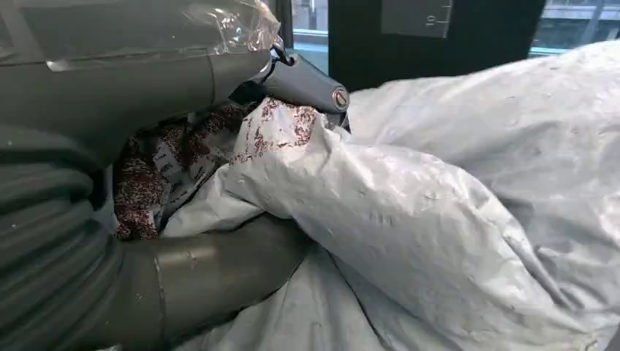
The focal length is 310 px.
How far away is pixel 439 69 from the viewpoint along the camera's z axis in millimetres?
224

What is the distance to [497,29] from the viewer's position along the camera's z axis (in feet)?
0.637

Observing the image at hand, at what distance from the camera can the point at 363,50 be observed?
24.8 cm

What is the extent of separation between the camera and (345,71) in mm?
265

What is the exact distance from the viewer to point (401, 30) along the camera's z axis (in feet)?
0.738

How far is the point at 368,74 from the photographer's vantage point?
0.839 feet

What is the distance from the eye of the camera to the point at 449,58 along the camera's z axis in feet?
0.712

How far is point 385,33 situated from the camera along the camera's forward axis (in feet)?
0.760

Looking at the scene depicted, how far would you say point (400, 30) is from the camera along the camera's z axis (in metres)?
0.225
